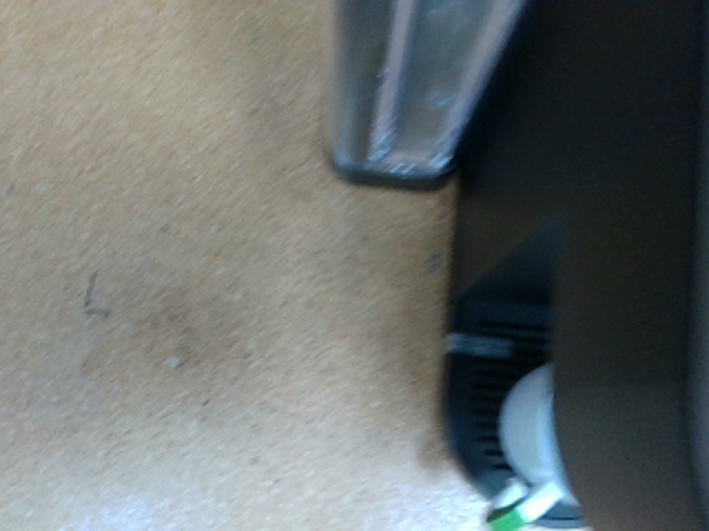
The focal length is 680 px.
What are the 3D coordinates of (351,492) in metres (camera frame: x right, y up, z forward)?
(-0.008, -0.122, 0.365)

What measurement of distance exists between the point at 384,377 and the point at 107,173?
197mm

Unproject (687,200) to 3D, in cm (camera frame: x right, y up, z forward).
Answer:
(5.8, 1.2, 12.3)

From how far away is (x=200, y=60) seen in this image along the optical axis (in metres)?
0.408

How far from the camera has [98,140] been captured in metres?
0.396

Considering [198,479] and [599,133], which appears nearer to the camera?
[599,133]

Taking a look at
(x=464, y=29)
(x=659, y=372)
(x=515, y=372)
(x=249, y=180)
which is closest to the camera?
(x=659, y=372)

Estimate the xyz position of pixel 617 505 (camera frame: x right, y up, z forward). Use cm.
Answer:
(5.4, -5.1, 14.6)

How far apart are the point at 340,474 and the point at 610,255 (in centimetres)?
25.1

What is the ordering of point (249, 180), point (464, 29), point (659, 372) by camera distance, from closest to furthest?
point (659, 372) → point (464, 29) → point (249, 180)

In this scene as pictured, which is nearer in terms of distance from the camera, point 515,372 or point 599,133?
point 599,133

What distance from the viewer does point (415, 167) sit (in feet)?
0.799

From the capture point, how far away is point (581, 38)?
19.5 cm

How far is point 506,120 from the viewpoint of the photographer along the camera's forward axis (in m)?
0.281

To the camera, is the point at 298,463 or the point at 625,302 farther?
the point at 298,463

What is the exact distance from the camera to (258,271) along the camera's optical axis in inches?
15.18

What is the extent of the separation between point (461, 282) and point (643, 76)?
202 millimetres

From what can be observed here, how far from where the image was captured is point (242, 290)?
383 mm

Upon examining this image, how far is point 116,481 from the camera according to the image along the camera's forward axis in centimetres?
36.1

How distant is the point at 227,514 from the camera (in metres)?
0.361

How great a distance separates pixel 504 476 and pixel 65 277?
0.259m

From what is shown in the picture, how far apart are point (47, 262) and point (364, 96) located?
21.2 centimetres

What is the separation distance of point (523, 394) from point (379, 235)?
126 millimetres
